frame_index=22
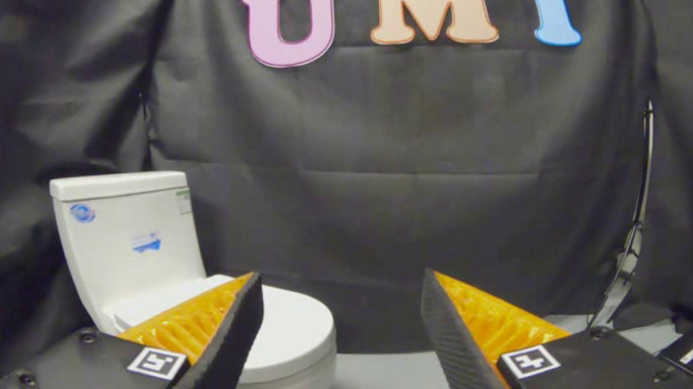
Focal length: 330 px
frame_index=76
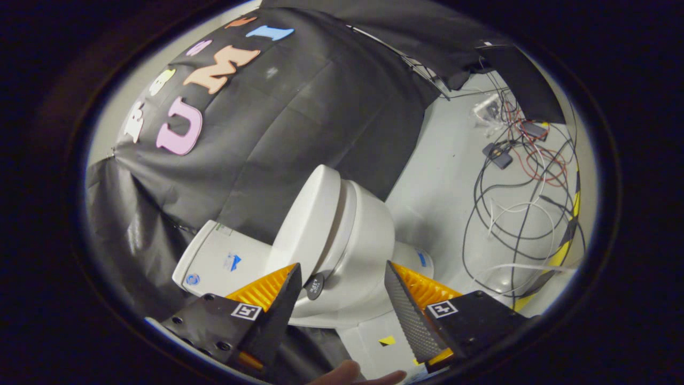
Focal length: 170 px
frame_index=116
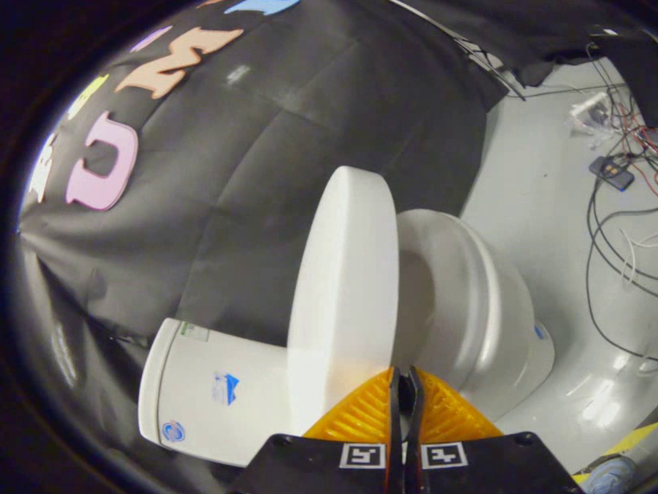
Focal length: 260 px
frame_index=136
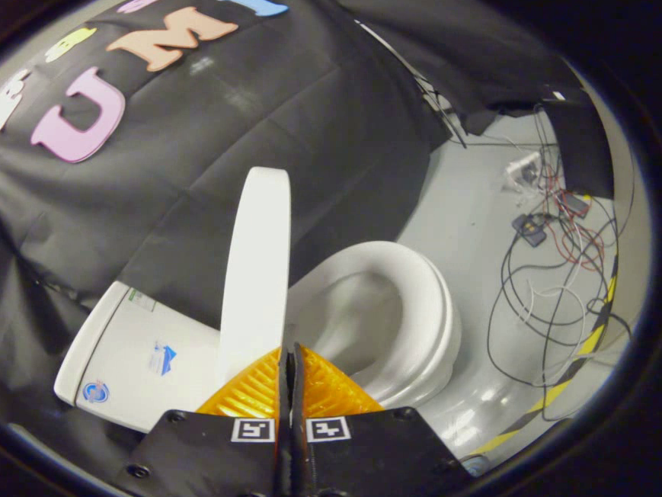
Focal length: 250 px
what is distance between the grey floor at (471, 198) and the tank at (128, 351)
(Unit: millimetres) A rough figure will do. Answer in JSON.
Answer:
{"result_mm": 1079}
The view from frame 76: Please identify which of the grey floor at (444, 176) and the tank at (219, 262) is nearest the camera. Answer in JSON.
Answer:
{"result": "tank"}
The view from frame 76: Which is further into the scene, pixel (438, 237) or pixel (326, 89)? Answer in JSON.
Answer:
{"result": "pixel (326, 89)"}
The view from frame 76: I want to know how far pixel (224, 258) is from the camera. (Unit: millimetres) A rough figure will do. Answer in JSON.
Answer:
{"result_mm": 424}
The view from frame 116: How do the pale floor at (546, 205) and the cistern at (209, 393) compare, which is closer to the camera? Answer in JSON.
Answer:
{"result": "cistern"}
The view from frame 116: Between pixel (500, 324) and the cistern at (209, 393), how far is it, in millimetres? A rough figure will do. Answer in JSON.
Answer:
{"result_mm": 450}
